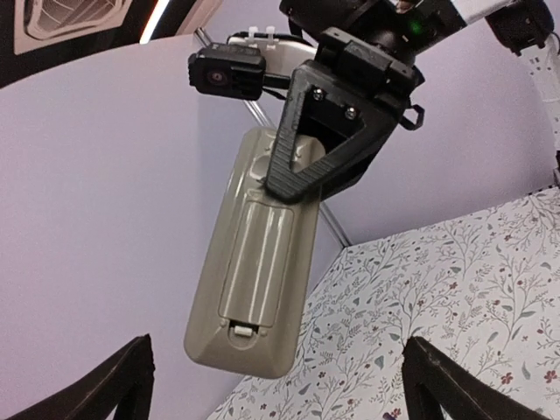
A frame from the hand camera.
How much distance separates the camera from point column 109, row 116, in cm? Roughly 66.4 cm
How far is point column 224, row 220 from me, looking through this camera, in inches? Roughly 5.4 in
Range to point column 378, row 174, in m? Roughly 0.858 m
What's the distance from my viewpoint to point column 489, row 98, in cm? Roughly 56.0 cm
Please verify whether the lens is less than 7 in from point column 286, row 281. Yes
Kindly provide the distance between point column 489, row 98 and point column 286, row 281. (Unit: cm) Roughly 72.7 cm
